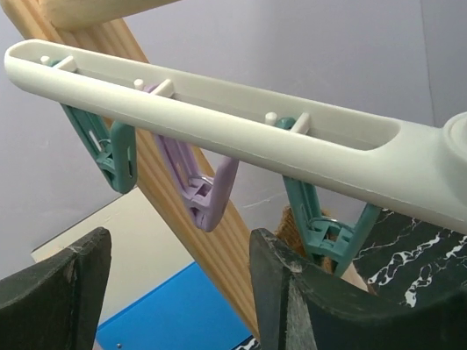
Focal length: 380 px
Suppose two grippers wait at opposite side edges of the image. Which one, right or left, has the longer reach to the end teal clip @ [319, 228]?
left
Cutting a strip off one side of this photo to lose the end teal clip @ [319, 228] but keep the purple clip @ [204, 190], which side should I cut, left or right?
right
